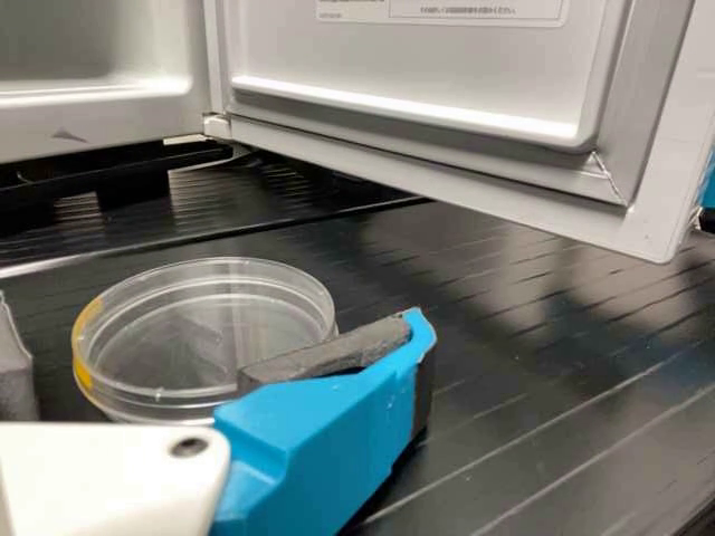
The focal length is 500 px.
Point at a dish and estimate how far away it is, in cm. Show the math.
Location: (201, 335)
Edges: (86, 397), (293, 267)
Size in pixels = sqrt((293 - 86)**2 + (397 - 267)**2) = 244 px
Real size ~ 9.7 cm
Depth = focal length * real size / size in pixels = 500 * 9.7 / 244 = 19.9 cm
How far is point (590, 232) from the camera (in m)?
0.216
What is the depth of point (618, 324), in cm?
23.3
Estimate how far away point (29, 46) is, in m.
0.485
